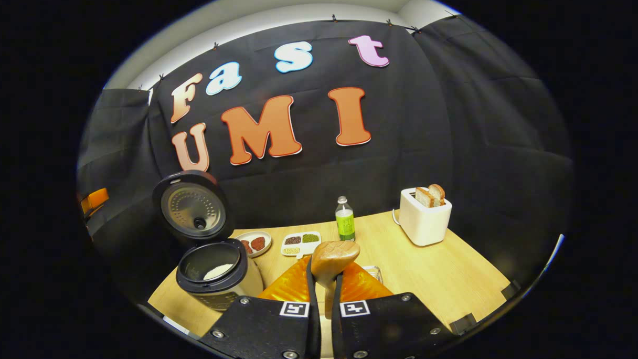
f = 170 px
Nearer to camera: the surface at column 184, row 232, or the surface at column 370, row 65?
surface at column 184, row 232
The surface at column 352, row 246 and the surface at column 390, row 264: distance, in centimetres? Just the number.
41.7
So how far away from us is the surface at column 265, row 77 in this picture, in centimetres? Just the number.
63.3
Compute the depth of the surface at column 264, row 129 in camera coordinates. Report lengths in centimetres. Just the number.
70.4
As seen in the photo, which lies farther from the camera: the surface at column 324, row 272 or the surface at column 390, row 264?
surface at column 390, row 264
What is the Euclidean distance between the surface at column 370, row 65 and the surface at column 265, row 77, in centimetres? Just the number.
51.1
What is the depth value of the surface at column 352, row 246, in centimetres? Just the number.
10.9
How far is the surface at column 264, row 129 from the surface at column 184, row 232, in centimetres? Just the number.
58.2
